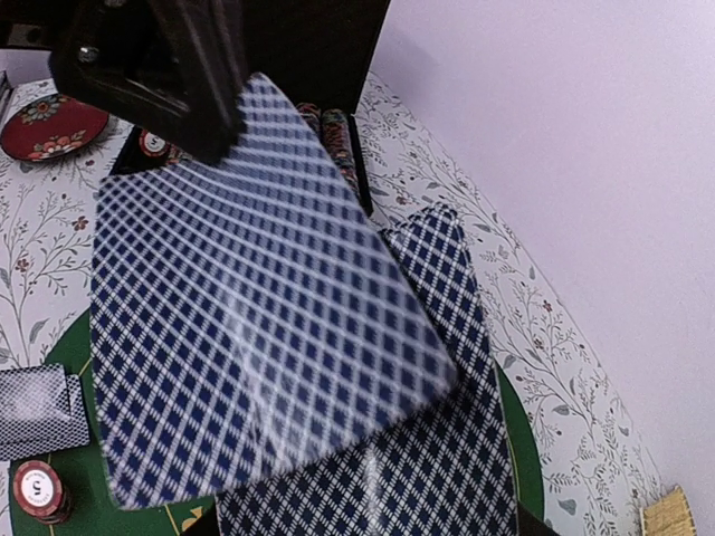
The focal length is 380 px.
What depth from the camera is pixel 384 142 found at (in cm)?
58.9

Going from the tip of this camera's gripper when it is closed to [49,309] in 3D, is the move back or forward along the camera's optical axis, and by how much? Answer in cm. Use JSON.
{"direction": "forward", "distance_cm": 16.6}

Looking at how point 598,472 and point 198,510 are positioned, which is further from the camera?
point 598,472

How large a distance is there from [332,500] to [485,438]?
30 millimetres

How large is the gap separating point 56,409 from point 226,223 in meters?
0.273

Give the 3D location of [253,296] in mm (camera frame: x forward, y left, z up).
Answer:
(70, 20, -6)

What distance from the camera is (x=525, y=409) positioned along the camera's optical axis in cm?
37.4

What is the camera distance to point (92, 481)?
0.200 meters

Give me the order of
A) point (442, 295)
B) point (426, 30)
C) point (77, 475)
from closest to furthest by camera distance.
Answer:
point (442, 295), point (77, 475), point (426, 30)

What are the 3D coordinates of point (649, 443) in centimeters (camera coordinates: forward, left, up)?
(39.4, -41.7, -25.5)

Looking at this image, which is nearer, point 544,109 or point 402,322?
point 402,322

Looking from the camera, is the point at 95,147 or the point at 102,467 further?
the point at 95,147

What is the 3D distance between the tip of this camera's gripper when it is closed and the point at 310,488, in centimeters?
4.1

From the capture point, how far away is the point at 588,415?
0.398m

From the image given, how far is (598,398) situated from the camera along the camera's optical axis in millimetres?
422

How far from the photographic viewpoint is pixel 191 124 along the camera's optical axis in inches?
3.46

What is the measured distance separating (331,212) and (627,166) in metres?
0.480

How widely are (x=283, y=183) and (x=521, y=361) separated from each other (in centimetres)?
41.4

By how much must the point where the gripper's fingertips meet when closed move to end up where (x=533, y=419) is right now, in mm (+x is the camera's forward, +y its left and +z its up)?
(276, -192, -118)

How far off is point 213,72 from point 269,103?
0.67 inches

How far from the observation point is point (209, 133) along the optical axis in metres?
0.088

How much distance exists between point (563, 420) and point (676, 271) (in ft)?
0.755

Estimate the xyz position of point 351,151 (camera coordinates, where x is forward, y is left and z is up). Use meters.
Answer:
(0.473, 0.010, 0.147)

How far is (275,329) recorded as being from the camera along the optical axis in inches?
2.60

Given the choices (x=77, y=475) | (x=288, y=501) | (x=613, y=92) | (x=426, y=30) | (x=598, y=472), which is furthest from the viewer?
(x=426, y=30)

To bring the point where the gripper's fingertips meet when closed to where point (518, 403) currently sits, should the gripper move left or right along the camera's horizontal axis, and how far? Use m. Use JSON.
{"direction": "right", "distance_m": 0.174}

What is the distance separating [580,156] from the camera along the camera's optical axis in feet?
1.449
